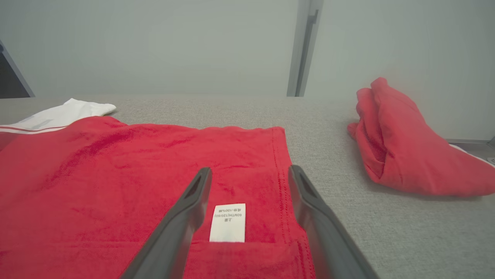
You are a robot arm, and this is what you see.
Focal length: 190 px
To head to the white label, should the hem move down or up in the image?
down
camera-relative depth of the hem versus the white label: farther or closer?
farther
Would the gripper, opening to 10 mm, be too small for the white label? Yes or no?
yes
